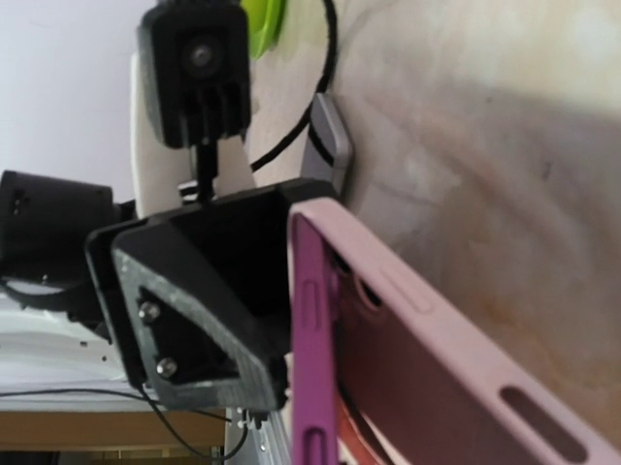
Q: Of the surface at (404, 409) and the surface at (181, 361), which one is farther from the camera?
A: surface at (181, 361)
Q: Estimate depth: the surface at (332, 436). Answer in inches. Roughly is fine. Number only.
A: 3
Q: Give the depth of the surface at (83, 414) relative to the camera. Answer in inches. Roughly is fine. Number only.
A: 61
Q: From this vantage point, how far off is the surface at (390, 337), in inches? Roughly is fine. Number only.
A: 4
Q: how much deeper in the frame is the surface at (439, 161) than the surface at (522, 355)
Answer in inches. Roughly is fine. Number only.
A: 2
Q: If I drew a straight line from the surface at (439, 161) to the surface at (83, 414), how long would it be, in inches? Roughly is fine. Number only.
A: 67
